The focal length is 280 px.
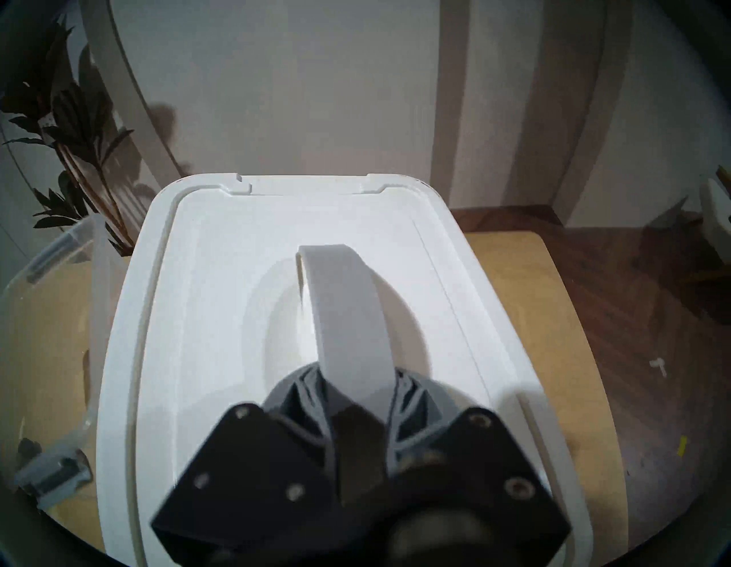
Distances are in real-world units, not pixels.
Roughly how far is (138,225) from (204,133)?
0.67 metres

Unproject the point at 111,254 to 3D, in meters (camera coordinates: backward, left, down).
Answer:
(-0.266, 0.275, -0.031)

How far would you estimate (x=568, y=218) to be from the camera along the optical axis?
4.589ft

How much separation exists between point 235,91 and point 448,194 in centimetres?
117.8

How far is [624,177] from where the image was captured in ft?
3.78

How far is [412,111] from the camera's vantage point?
101.9 centimetres

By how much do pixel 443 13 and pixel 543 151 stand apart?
2.736ft

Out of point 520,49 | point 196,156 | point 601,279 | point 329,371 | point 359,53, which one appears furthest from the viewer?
point 196,156

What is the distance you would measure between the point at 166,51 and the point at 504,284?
4.934ft

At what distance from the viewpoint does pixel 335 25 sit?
2.575 ft

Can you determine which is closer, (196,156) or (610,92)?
(610,92)

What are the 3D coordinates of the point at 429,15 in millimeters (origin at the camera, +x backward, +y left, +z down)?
(-750, -218, -864)

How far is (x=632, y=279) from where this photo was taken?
1193 millimetres

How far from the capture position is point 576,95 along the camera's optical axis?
3.454 feet

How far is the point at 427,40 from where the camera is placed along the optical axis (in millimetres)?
816

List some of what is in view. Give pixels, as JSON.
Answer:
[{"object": "grey handle", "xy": [348, 312]}]

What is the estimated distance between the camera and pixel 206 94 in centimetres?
108.1

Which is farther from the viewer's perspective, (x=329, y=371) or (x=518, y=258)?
(x=518, y=258)
